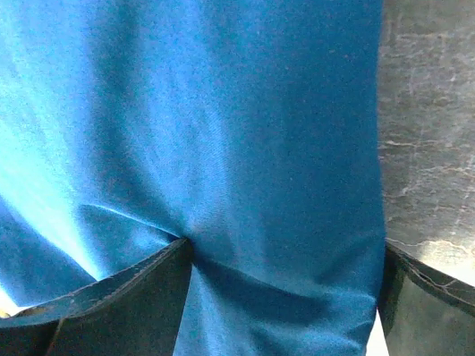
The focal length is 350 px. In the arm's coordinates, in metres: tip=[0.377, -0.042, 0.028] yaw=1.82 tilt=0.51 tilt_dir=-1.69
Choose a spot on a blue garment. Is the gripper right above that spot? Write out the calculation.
Blue garment: at (207, 115)
Where the gripper would land: (279, 243)
Error right in the picture ≈ -0.021 m
Error up in the picture ≈ 0.058 m
Picture right, in the arm's axes = (cos(yaw), sin(yaw)) = (cos(1.82), sin(1.82)) = (-0.247, 0.969)
Picture up, in the arm's axes = (-sin(yaw), cos(yaw)) = (-0.969, -0.247)
Move = error right × picture right + error up × picture up = -0.021 × (-0.247, 0.969) + 0.058 × (-0.969, -0.247) = (-0.051, -0.035) m
Target = tip + move = (0.377, -0.042) + (-0.051, -0.035) = (0.326, -0.077) m
Distance to move = √((-0.051)² + (-0.035)²) = 0.062 m
Lined up (within 0.02 m)? 0.062 ≥ 0.02, so no
